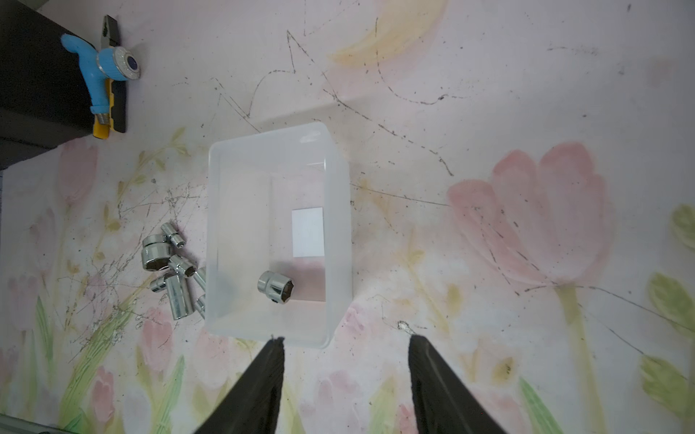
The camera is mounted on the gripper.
Within 0.045 m, is the end effector aimed at the small socket at pixel x=276, y=285? True or false?
=> False
Distance of the small socket at pixel x=276, y=285 from the lens? Round it.
=> Looks like 0.23 m.
